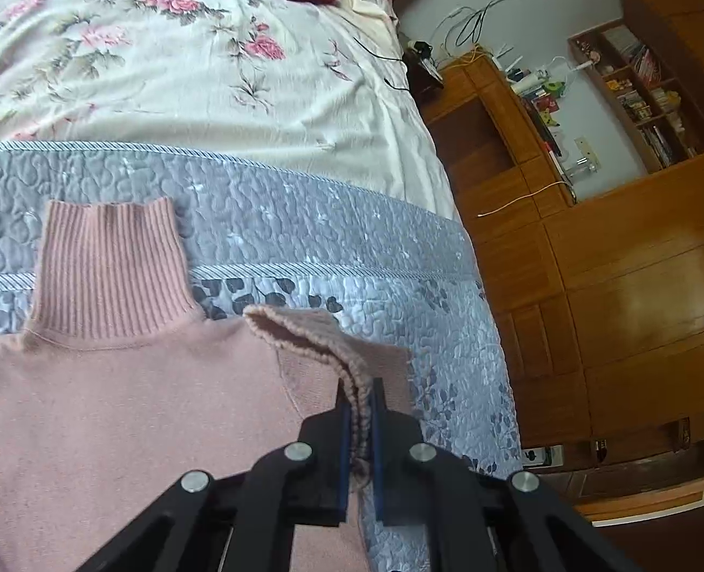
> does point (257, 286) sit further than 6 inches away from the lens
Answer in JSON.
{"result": true}
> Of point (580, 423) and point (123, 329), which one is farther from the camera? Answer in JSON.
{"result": "point (580, 423)"}
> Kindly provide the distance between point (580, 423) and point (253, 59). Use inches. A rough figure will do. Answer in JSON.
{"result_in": 73}
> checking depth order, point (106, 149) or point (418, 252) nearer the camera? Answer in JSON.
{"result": "point (106, 149)"}
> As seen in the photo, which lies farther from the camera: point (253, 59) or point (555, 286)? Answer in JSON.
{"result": "point (555, 286)"}
